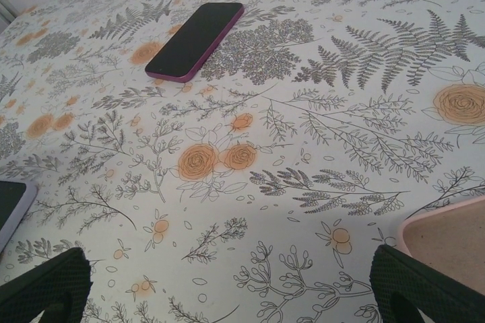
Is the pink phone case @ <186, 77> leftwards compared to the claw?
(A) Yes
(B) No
A
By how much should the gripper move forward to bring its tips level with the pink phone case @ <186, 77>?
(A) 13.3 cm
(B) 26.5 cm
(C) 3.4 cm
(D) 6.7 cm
B
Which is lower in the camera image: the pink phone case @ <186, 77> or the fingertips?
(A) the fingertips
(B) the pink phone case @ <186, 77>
A
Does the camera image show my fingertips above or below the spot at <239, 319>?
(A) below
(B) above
B
